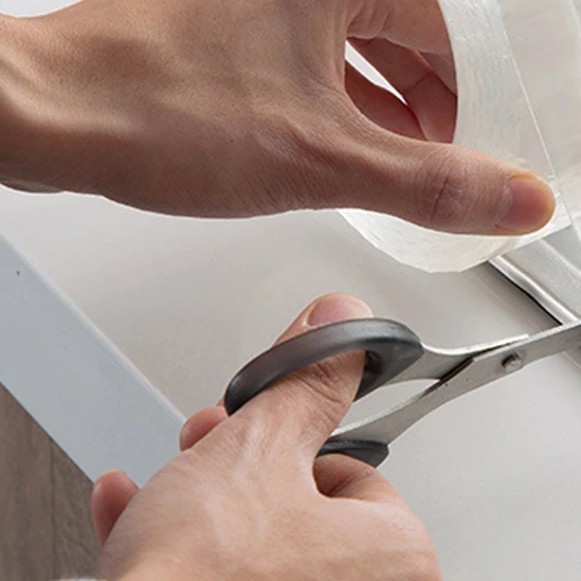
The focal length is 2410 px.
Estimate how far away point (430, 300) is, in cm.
77.8
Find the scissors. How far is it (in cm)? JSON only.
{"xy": [456, 363], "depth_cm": 70.0}
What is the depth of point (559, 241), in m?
0.778
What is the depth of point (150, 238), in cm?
79.9
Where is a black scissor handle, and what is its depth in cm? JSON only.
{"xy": [329, 344], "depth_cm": 66.1}
